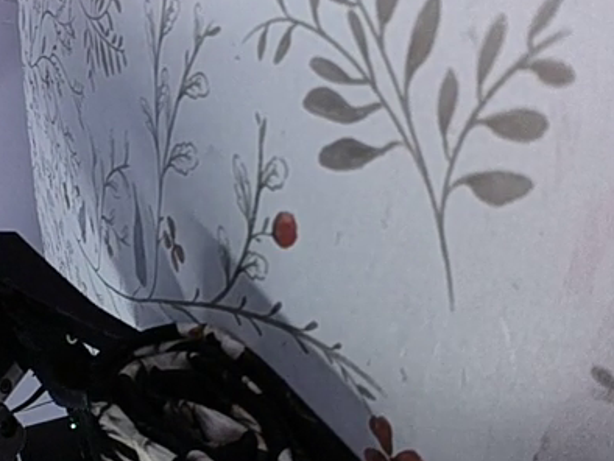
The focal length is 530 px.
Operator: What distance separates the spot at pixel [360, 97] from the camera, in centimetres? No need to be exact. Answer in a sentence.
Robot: The estimated depth of the spot at pixel [360, 97] from the camera is 6 cm.
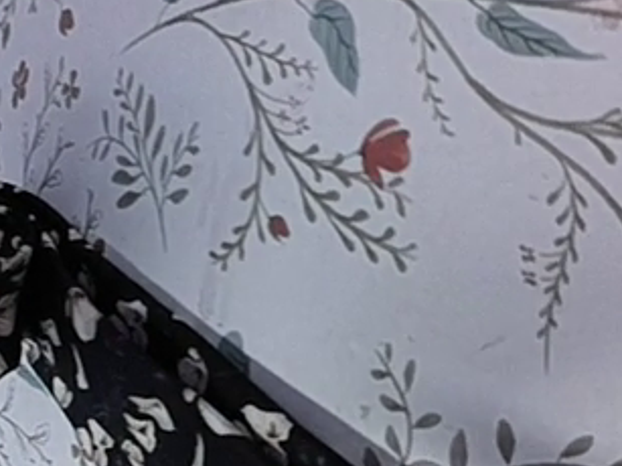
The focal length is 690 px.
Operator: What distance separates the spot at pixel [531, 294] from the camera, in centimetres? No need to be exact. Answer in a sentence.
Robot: The estimated depth of the spot at pixel [531, 294] from the camera is 10 cm.
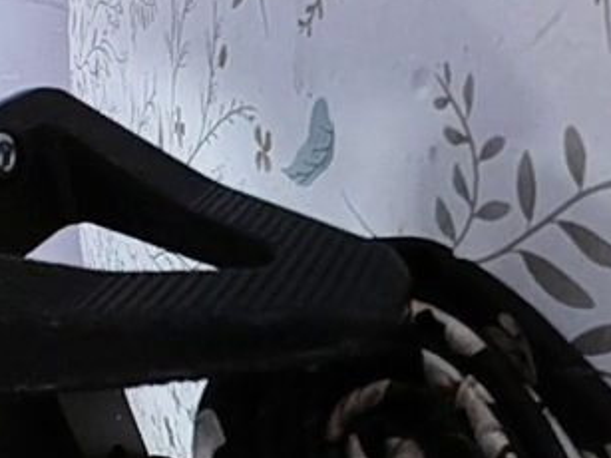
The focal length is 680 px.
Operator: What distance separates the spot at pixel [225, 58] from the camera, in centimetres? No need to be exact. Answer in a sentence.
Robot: The estimated depth of the spot at pixel [225, 58] from the camera is 19 cm.
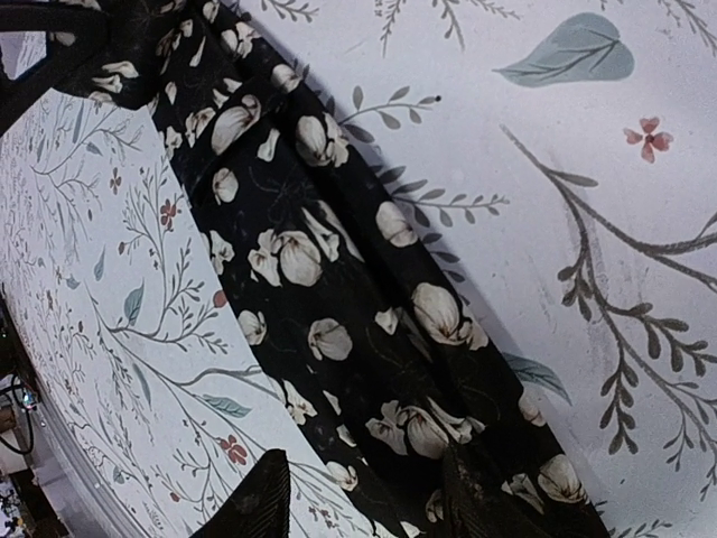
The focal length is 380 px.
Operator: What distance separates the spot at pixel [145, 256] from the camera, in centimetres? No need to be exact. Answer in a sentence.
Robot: The estimated depth of the spot at pixel [145, 256] from the camera is 16 cm.
